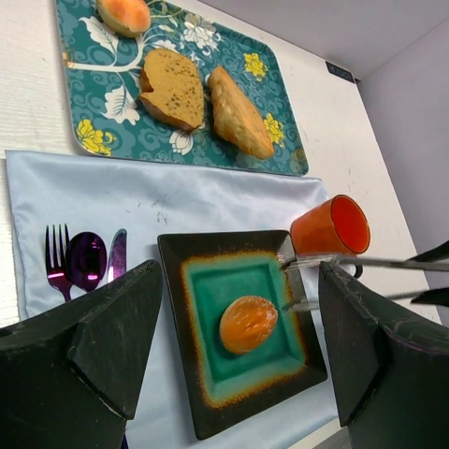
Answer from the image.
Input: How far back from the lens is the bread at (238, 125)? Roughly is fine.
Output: 485 mm
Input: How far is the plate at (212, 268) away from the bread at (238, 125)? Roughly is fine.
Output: 192 mm
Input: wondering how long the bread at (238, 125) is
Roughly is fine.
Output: 134 mm
